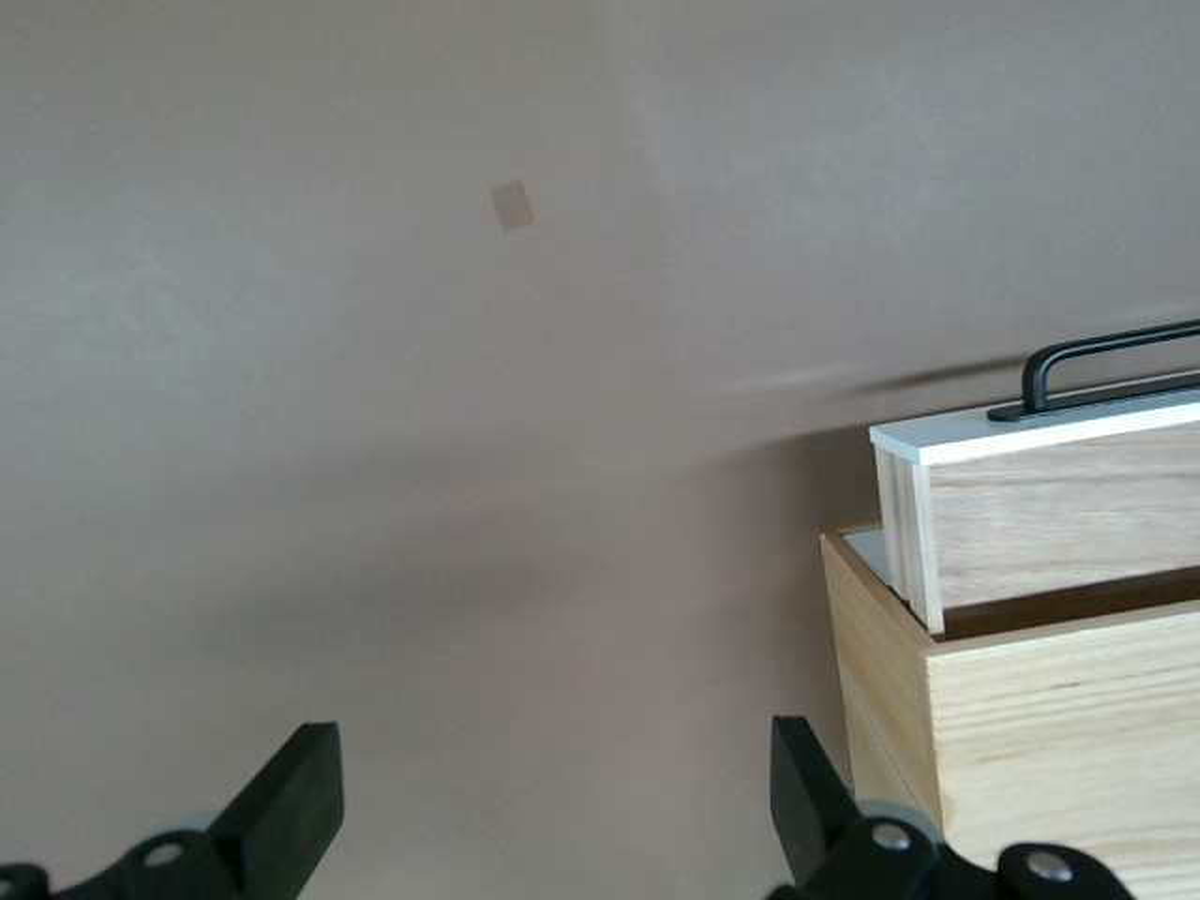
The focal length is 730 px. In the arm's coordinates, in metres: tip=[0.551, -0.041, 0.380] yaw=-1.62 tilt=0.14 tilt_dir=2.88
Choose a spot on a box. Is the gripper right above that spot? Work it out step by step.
Box: at (1043, 720)
Going straight down, the gripper lands at: (607, 423)
Offset right in the picture: about 0.221 m
Offset up in the picture: about -0.115 m
Picture right, in the arm's axes = (cos(yaw), sin(yaw)) = (cos(-1.62), sin(-1.62)) = (-0.049, -0.999)
Picture up, in the arm's axes = (-sin(yaw), cos(yaw)) = (0.999, -0.049)
Move = offset right * picture right + offset up * picture up = 0.221 * (-0.049, -0.999) + (-0.115) * (0.999, -0.049) = (-0.126, -0.215) m
Goal = tip + move = (0.551, -0.041) + (-0.126, -0.215) = (0.425, -0.256) m
Length of the move = sqrt((-0.126)^2 + (-0.215)^2) = 0.249 m
Lined up (within 0.02 m)? 0.249 >= 0.02, so no
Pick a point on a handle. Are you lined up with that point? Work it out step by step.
Handle: at (1035, 398)
Going straight down, the gripper lands at: (607, 423)
Offset right in the picture: about 0.231 m
Offset up in the picture: about 0.037 m
Picture right, in the arm's axes = (cos(yaw), sin(yaw)) = (cos(-1.62), sin(-1.62)) = (-0.049, -0.999)
Picture up, in the arm's axes = (-sin(yaw), cos(yaw)) = (0.999, -0.049)
Move = offset right * picture right + offset up * picture up = 0.231 * (-0.049, -0.999) + 0.037 * (0.999, -0.049) = (0.026, -0.233) m
Goal = tip + move = (0.551, -0.041) + (0.026, -0.233) = (0.577, -0.274) m
Length of the move = sqrt(0.026^2 + (-0.233)^2) = 0.234 m
Lined up (within 0.02 m)? 0.234 >= 0.02, so no
